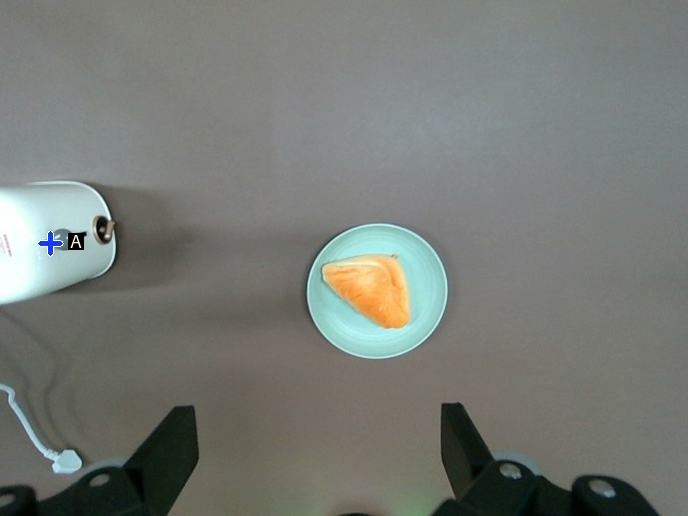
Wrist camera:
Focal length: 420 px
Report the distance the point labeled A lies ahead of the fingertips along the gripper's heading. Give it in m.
Roughly 0.301 m
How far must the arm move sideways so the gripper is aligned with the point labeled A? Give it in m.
Left: 0.321 m
